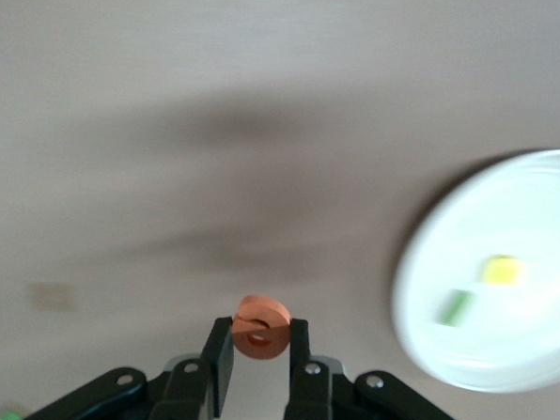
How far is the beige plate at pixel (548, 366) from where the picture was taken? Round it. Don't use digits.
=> twelve inches
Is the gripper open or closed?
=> Closed around an object
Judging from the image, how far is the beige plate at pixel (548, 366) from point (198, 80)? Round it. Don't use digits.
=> fourteen inches
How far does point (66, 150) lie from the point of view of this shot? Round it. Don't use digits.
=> nine inches
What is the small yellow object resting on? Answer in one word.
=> Plate
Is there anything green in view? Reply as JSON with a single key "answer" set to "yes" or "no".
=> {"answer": "yes"}
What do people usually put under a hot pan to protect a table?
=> A trivet or heatproof mat
